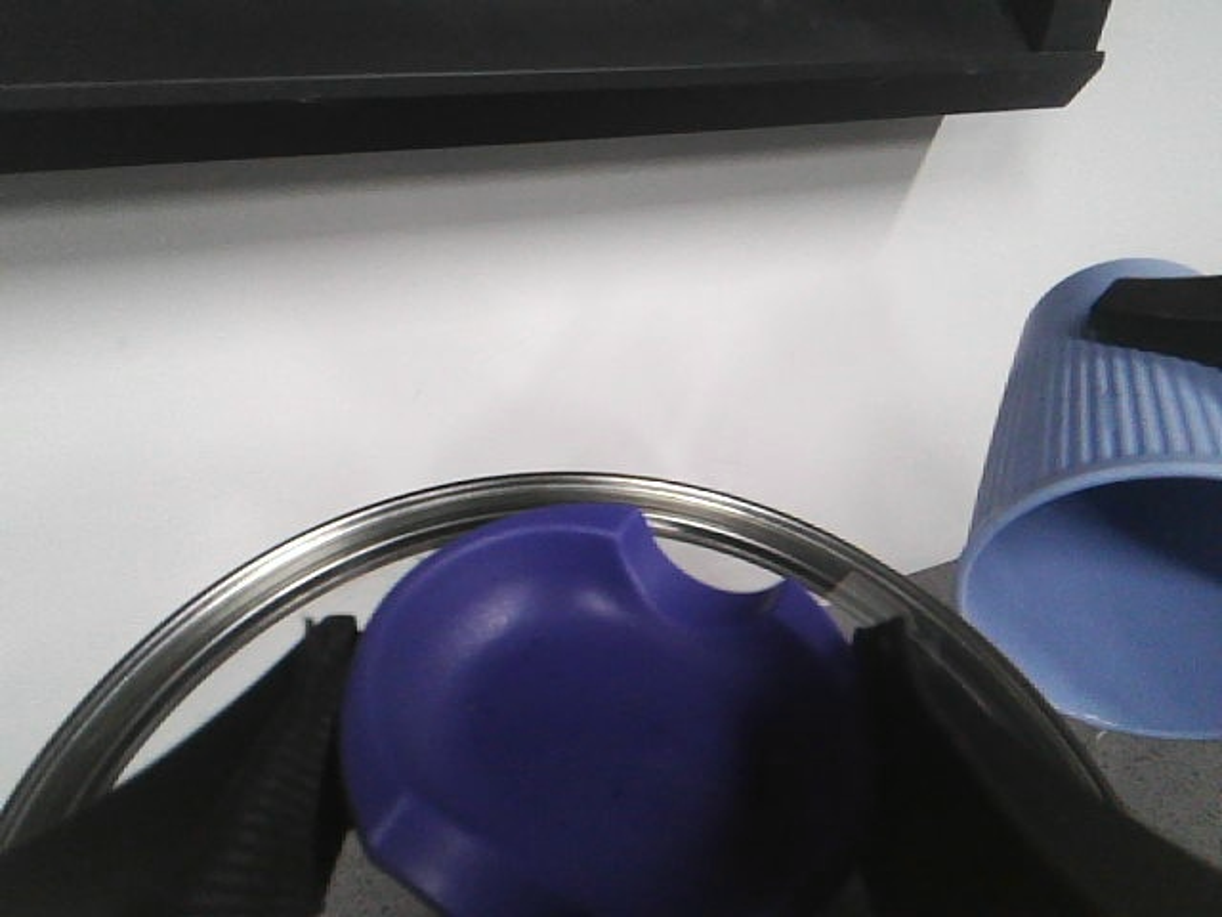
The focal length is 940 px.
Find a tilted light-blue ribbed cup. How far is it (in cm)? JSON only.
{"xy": [1108, 518], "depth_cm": 25.9}
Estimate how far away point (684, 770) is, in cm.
10.9
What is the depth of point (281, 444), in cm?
37.2
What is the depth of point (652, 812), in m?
0.106
